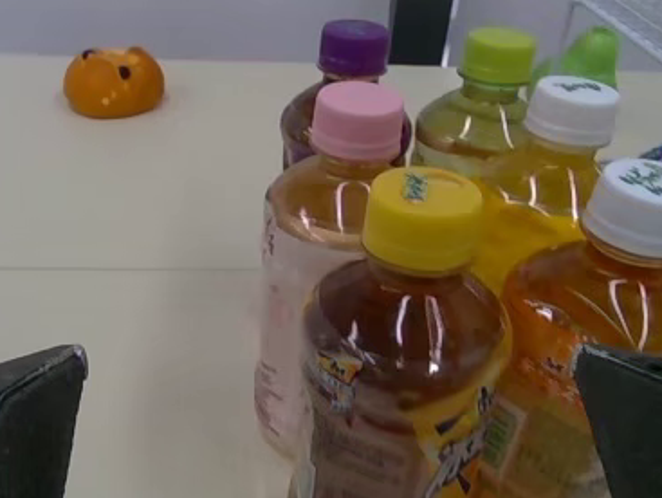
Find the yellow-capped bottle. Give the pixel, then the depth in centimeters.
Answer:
(399,390), 19.5 centimeters

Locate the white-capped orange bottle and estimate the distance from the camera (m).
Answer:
(542, 441), 0.220 m

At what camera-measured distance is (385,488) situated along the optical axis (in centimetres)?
21.3

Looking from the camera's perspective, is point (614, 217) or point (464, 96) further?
point (464, 96)

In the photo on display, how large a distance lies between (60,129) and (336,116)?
0.420m

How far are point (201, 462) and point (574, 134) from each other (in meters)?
0.202

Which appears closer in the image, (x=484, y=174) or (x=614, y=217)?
(x=614, y=217)

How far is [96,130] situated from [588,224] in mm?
473

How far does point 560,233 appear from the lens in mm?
258

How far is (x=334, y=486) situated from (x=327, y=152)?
112mm

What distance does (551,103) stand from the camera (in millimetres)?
255

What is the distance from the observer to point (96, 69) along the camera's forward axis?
595mm

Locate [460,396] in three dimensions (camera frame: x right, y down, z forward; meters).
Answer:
(0.036, 0.041, 0.199)

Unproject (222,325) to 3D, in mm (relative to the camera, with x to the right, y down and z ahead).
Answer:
(-60, 43, 390)

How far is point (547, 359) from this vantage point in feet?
0.690

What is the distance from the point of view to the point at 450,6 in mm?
805

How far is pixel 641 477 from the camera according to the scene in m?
0.087

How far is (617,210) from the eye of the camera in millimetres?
202
